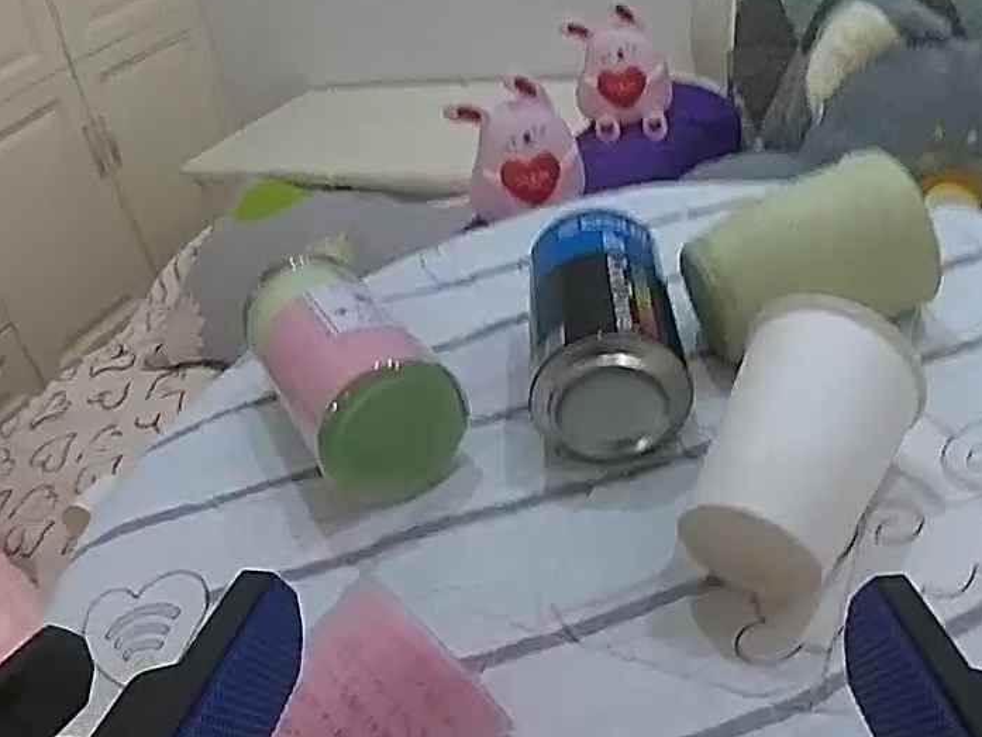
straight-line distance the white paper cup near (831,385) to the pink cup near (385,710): 177 millimeters
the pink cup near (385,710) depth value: 221 millimeters
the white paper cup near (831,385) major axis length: 106 millimeters
